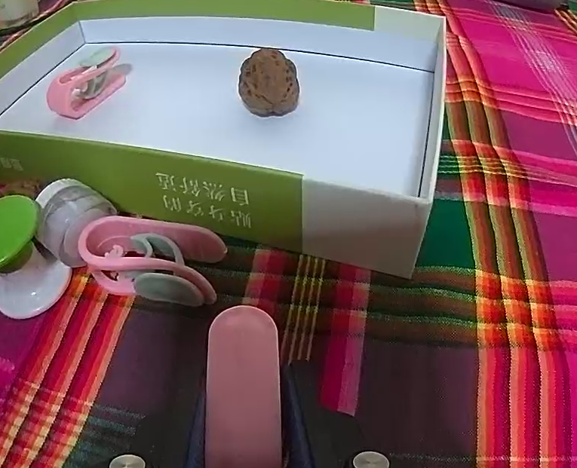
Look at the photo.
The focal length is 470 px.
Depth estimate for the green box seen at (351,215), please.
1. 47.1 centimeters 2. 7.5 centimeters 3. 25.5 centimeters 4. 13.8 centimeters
4. 13.8 centimeters

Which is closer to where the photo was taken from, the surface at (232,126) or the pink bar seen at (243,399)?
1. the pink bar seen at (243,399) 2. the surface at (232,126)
1. the pink bar seen at (243,399)

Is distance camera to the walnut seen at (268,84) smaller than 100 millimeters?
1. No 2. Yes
1. No

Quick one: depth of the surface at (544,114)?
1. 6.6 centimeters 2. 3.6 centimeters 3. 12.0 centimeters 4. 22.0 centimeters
4. 22.0 centimeters

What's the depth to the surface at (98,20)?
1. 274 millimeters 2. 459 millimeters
1. 274 millimeters

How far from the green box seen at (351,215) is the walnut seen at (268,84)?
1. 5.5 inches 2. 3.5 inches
2. 3.5 inches

